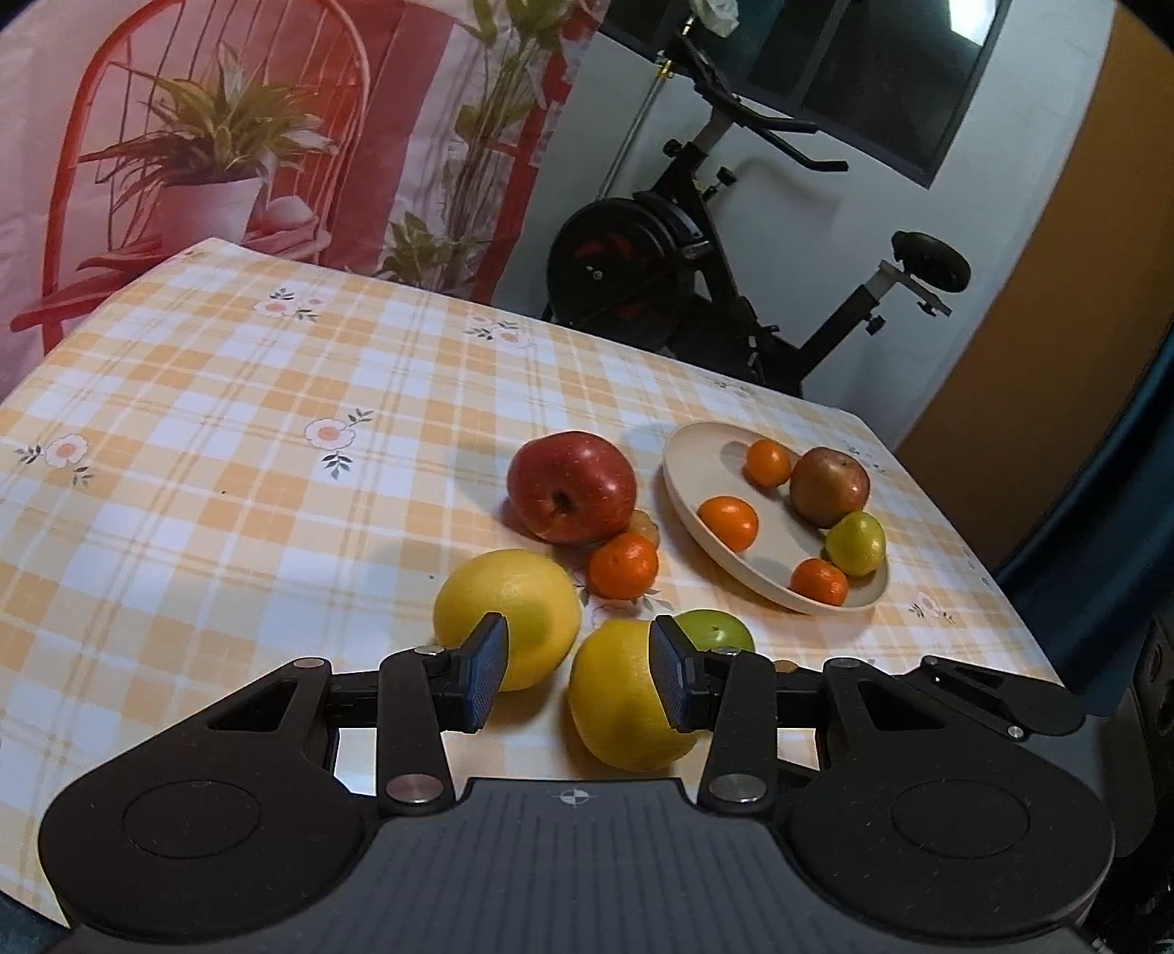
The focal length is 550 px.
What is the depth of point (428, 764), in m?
0.07
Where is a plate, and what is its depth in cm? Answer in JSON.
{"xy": [706, 452], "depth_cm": 42.1}
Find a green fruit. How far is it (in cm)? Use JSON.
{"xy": [853, 544], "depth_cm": 35.3}
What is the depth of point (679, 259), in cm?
127.9
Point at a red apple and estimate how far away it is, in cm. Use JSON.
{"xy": [569, 485], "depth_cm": 27.0}
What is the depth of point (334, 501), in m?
0.26
